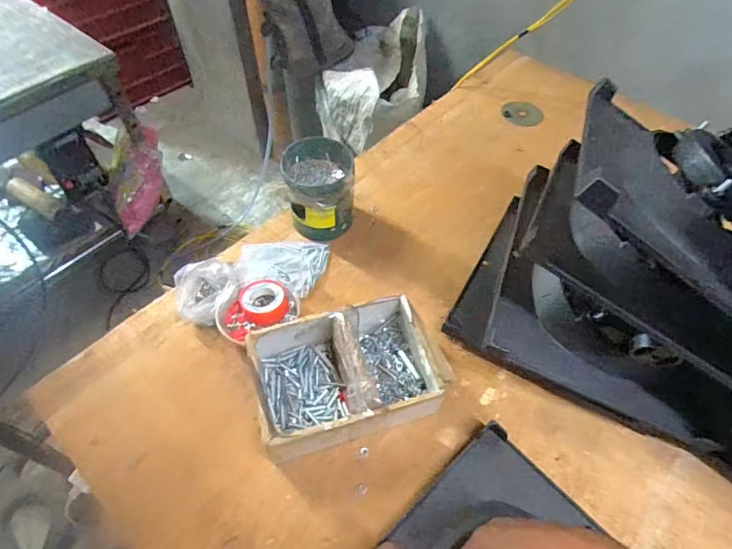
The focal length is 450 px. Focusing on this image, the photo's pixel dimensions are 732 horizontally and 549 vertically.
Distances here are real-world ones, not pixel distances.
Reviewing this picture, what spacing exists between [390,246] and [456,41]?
79.0 cm

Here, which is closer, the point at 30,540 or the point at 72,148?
the point at 30,540

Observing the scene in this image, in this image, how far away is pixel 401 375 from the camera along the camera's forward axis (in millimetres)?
601

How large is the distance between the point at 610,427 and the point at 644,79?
0.806 metres

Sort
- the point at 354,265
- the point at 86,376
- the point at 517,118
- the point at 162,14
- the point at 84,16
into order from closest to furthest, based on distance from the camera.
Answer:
1. the point at 86,376
2. the point at 354,265
3. the point at 517,118
4. the point at 84,16
5. the point at 162,14

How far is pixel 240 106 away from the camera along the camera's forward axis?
6.681ft

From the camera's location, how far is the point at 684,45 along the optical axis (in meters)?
0.902

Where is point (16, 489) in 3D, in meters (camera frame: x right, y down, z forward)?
(-0.956, 0.587, 1.225)

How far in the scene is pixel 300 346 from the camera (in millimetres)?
621

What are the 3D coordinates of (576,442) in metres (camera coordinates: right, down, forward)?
(0.264, 0.210, 0.563)

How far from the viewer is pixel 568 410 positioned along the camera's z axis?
22.82 inches

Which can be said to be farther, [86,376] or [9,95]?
[9,95]

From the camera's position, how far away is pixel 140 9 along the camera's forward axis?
2.130 m

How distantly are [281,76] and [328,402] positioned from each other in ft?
4.174

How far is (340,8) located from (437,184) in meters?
0.638

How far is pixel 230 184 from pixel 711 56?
5.600 ft

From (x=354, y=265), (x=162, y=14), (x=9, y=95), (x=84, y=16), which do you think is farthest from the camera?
(x=162, y=14)

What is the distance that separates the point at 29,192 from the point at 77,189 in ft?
0.483

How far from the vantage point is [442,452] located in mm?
559

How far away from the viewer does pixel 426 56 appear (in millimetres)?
1246

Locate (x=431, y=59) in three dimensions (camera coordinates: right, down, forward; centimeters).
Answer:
(18.6, -60.7, 126.6)

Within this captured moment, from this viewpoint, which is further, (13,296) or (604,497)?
(13,296)

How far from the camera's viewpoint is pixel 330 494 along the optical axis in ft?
1.732
